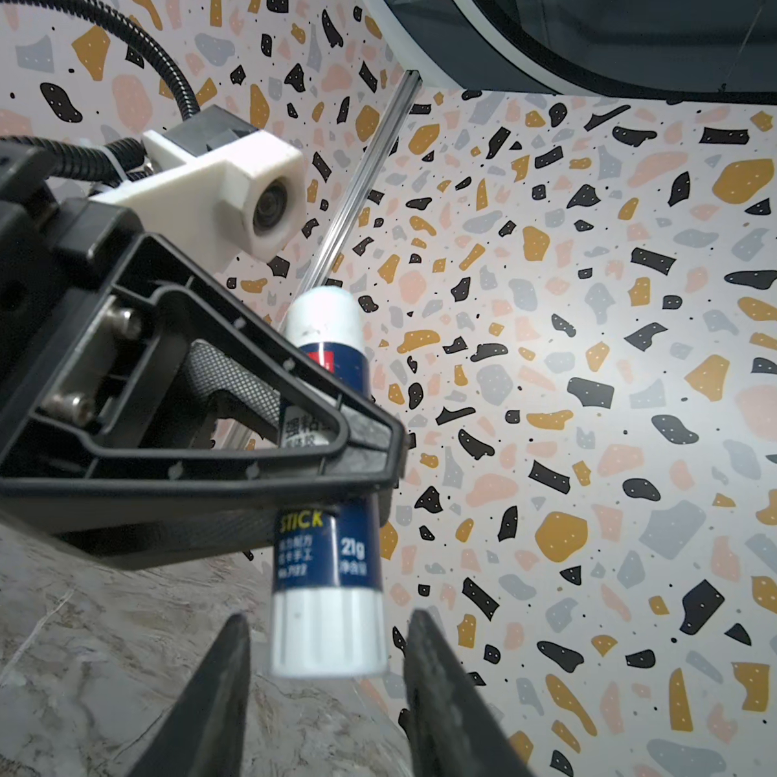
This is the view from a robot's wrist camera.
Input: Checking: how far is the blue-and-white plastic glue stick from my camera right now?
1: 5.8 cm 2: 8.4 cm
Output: 2
